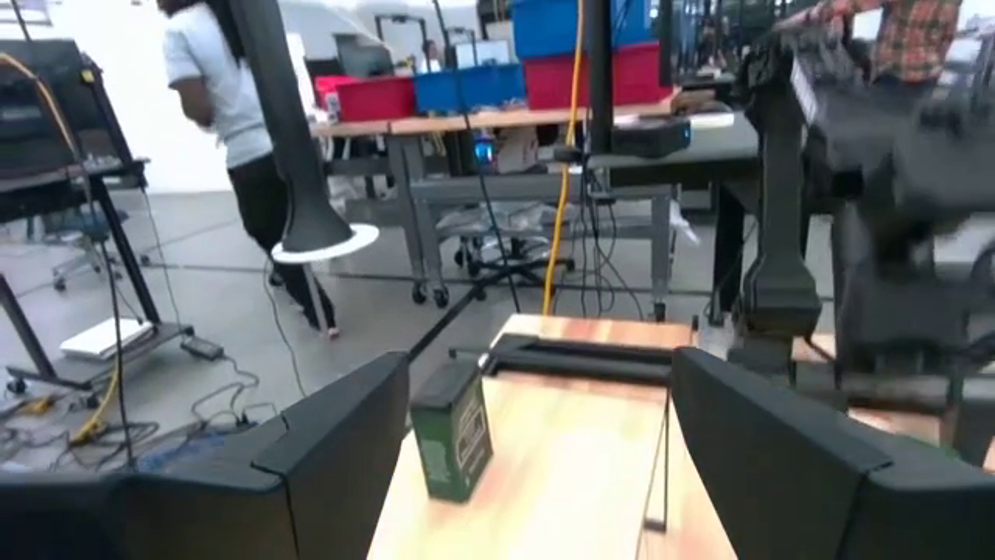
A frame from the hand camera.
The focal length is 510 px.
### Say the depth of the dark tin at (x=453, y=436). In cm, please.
Approximately 32.3 cm.

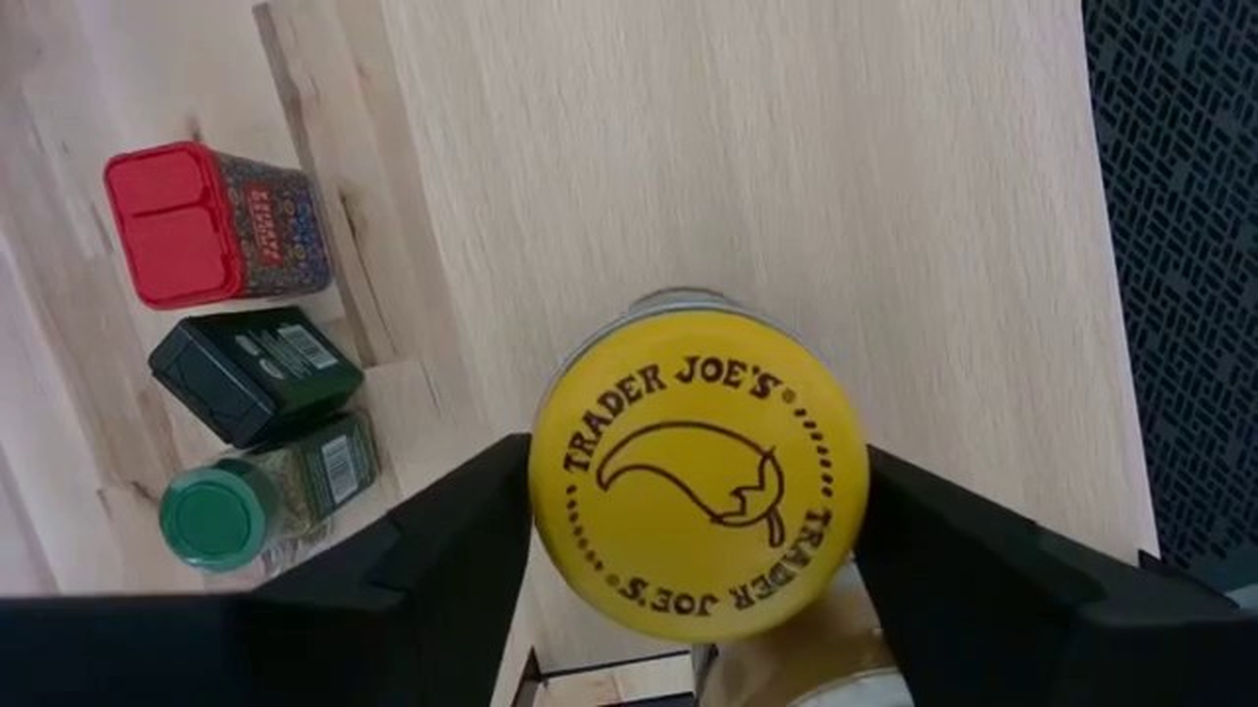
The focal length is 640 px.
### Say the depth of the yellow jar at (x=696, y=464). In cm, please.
Approximately 8.5 cm.

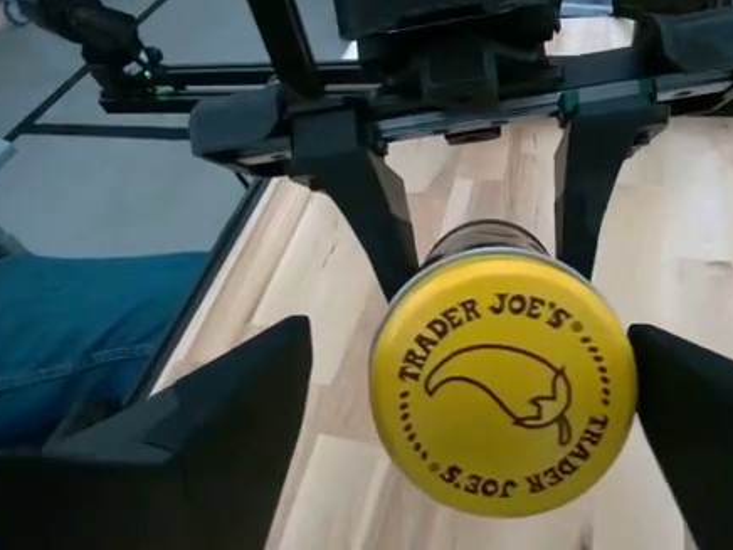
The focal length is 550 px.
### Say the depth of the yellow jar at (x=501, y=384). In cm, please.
Approximately 9.4 cm.

